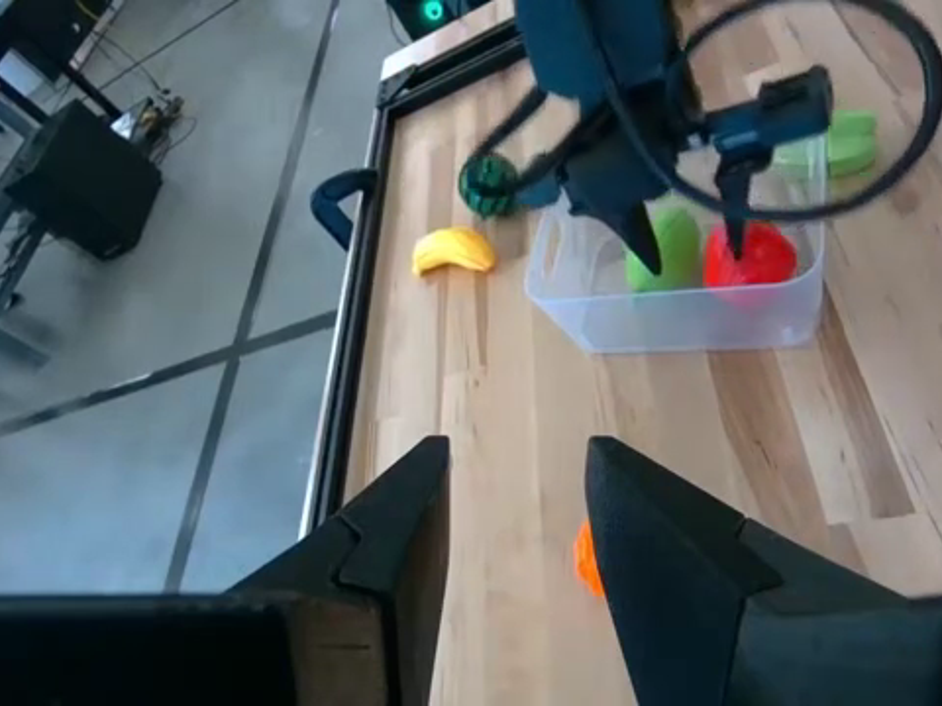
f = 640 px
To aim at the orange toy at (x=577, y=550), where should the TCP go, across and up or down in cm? 5.9 centimetres right and 20.8 centimetres down
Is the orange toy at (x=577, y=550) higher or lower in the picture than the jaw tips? lower
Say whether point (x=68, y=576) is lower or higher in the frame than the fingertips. lower
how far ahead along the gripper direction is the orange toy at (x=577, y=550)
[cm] 25.6 centimetres
